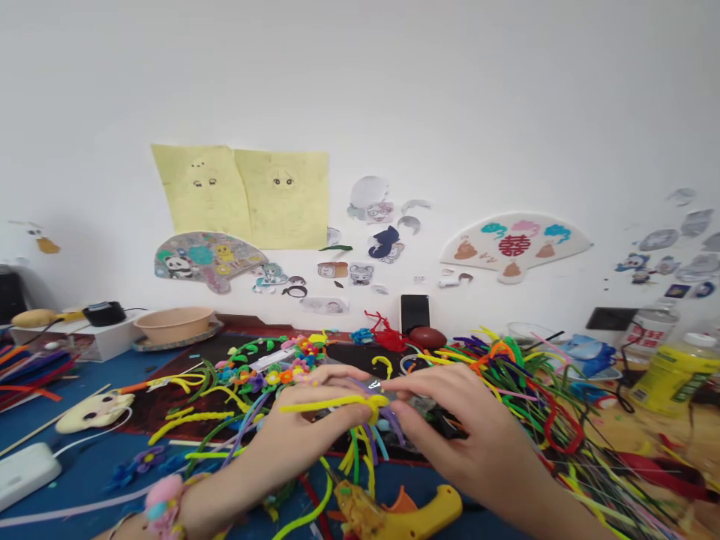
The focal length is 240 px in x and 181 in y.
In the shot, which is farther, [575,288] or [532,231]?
[575,288]

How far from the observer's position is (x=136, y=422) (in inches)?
13.23

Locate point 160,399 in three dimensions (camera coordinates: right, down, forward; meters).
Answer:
(-0.352, 0.302, 0.379)

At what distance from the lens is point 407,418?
0.165m

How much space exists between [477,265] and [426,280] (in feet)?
0.433

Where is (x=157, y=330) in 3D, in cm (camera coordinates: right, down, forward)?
(-50.6, 20.1, 54.5)

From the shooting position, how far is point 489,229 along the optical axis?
0.595 meters

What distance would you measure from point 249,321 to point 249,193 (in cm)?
47.7

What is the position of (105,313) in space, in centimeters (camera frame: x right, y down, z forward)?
(-61.6, 14.1, 51.8)

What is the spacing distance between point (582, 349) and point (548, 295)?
0.570 ft

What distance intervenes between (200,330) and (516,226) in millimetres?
860

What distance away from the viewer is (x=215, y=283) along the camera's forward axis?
646mm

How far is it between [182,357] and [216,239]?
15.05 inches

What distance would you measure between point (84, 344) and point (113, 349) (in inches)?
4.60

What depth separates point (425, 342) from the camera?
0.561 meters

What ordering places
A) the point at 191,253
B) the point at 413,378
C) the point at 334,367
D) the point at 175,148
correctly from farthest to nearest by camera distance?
the point at 191,253 > the point at 175,148 > the point at 334,367 > the point at 413,378

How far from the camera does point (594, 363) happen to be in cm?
56.7

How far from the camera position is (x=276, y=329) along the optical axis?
2.246 feet

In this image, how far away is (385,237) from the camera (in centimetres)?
60.1

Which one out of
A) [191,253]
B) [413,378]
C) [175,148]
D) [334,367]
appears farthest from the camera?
[191,253]

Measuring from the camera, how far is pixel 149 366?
476 mm

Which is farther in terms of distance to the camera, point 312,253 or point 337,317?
point 337,317

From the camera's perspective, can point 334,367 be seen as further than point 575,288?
No
